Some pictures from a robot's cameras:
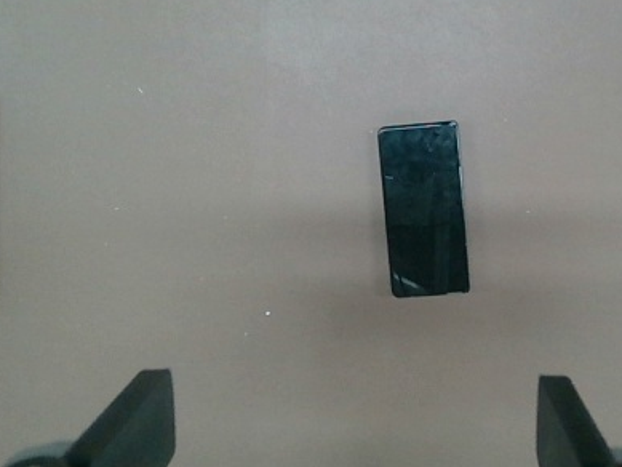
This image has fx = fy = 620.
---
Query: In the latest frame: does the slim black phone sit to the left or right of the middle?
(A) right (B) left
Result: A
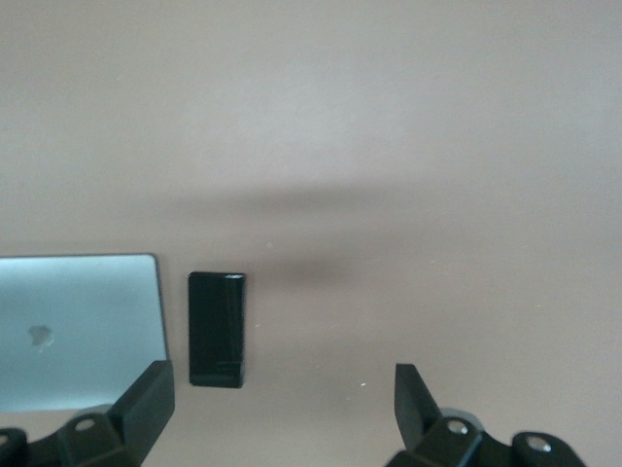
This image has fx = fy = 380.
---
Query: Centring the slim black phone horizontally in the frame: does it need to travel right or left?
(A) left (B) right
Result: B
